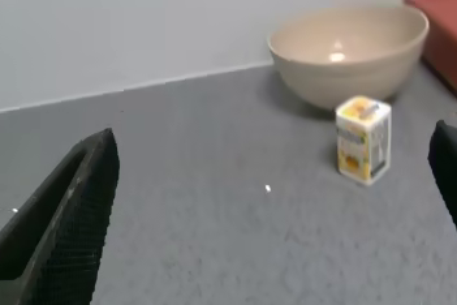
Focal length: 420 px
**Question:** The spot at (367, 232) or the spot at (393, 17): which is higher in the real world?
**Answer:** the spot at (393, 17)

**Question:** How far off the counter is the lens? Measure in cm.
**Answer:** roughly 30.4 cm

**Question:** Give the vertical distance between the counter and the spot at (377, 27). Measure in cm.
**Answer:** roughly 7.0 cm

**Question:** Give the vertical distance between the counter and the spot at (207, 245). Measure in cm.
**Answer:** roughly 0.0 cm

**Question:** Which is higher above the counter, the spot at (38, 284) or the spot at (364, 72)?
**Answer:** the spot at (38, 284)

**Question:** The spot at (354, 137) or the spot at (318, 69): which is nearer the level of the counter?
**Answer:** the spot at (354, 137)

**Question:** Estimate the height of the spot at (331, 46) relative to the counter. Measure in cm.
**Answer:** roughly 5.0 cm

